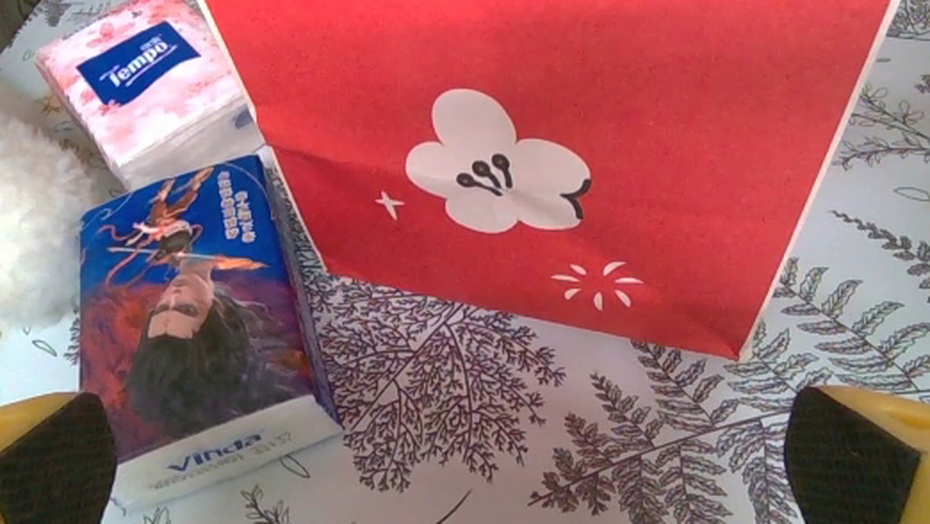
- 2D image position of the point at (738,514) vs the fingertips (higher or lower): lower
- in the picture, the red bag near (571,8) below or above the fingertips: above
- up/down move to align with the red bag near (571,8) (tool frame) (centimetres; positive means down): -4.9
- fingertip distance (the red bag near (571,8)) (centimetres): 6.1
